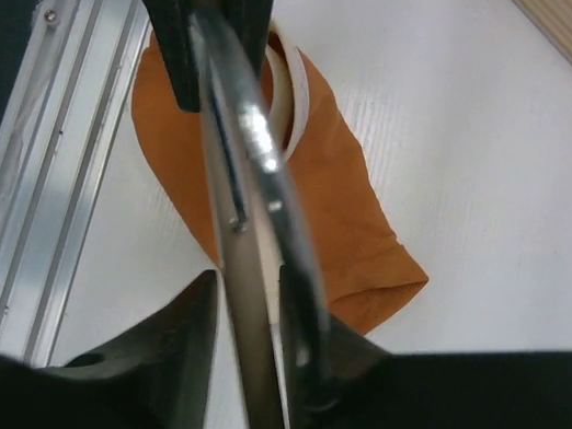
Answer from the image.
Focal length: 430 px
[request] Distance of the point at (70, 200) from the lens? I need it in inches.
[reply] It's roughly 12.5 in from the lens.
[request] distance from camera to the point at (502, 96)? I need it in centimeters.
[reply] Estimated at 34.3 cm.
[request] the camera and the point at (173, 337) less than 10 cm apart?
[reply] yes
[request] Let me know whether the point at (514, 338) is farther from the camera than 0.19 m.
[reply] yes
